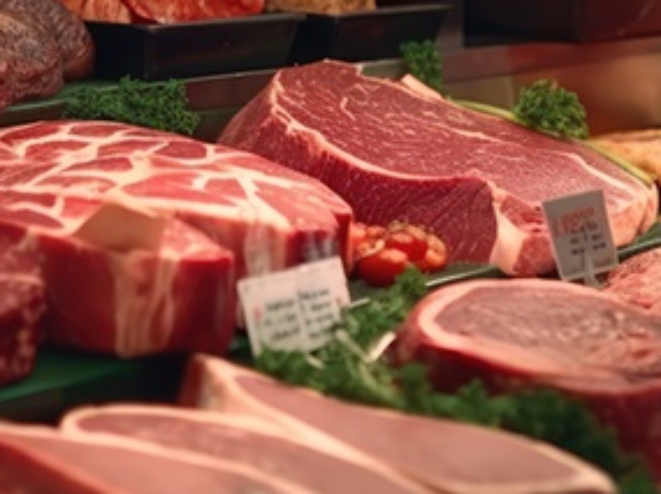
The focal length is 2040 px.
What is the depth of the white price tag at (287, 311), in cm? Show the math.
Edge pixels: (243, 323), (349, 296)
Real size ≈ 16.6 cm
Size in pixels = sqrt((349 - 243)^2 + (323 - 296)^2) = 109 px
Depth = focal length * real size / size in pixels = 2040 * 16.6 / 109 = 310.7 cm
